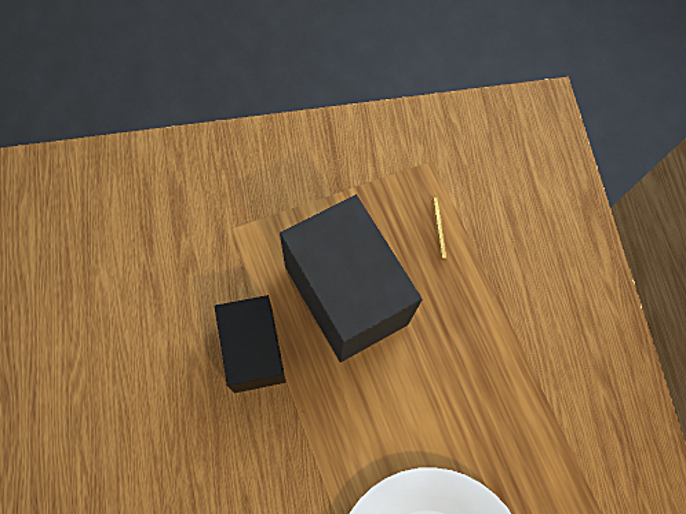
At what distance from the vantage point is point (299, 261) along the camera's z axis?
1.545 ft

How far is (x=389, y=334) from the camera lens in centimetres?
52.7

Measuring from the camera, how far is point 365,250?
1.563 ft

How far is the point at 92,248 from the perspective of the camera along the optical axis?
55.8 cm

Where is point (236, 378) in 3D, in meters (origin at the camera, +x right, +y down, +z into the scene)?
(-0.087, 0.100, 0.474)

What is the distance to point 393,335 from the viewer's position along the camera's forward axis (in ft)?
1.758

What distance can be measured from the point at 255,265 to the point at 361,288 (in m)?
0.135

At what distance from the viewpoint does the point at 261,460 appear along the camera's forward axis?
1.614 feet

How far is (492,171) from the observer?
0.603 metres

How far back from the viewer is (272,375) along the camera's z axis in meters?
0.476

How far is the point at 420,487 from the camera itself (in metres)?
0.475

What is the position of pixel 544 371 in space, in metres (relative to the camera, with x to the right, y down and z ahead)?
(0.185, 0.106, 0.530)

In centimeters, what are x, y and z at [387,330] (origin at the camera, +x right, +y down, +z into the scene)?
(3.9, 6.4, 50.4)
